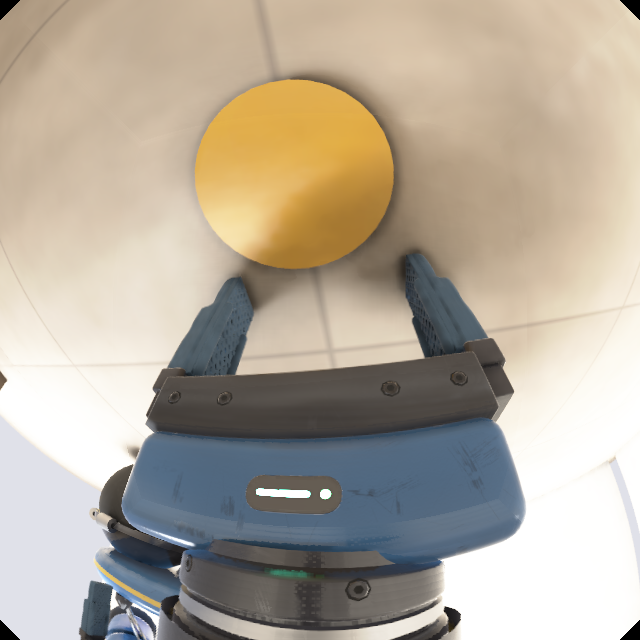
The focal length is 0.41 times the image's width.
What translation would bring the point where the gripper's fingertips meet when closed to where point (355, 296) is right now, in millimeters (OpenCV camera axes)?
(19, 6, 4)

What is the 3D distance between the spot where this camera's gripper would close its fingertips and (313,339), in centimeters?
4.4

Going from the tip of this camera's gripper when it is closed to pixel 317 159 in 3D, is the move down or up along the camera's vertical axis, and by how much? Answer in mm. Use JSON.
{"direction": "up", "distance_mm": 44}

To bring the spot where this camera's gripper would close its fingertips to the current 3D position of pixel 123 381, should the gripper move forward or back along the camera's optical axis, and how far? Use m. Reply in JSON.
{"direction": "forward", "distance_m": 0.078}

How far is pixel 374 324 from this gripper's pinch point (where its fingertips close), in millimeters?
44

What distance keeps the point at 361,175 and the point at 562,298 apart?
0.619 feet

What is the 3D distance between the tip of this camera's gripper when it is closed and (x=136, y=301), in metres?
0.139

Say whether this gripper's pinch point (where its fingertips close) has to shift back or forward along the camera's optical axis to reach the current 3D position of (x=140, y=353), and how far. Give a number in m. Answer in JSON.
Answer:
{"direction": "forward", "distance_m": 0.046}

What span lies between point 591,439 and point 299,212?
0.925 metres

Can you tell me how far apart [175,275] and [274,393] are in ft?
0.413

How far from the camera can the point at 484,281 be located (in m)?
0.145

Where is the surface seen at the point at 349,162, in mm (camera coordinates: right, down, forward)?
(12, -63, 93)

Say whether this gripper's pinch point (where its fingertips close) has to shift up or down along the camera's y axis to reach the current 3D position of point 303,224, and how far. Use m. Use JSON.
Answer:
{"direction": "up", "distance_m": 0.021}

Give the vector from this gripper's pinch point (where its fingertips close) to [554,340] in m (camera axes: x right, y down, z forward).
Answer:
(0.213, 0.039, 0.023)

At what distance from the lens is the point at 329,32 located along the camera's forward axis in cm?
6.7

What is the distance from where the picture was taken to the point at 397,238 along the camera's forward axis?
0.435 feet

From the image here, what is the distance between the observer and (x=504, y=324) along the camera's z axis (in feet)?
0.543

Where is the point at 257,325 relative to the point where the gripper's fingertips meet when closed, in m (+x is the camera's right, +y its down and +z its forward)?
(-0.044, 0.024, 0.021)

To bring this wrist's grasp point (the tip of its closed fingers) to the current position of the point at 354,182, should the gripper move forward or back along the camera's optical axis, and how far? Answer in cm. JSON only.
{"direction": "back", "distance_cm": 5.4}

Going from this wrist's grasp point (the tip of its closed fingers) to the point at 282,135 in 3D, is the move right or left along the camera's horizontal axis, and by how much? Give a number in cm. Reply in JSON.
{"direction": "left", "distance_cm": 1.7}
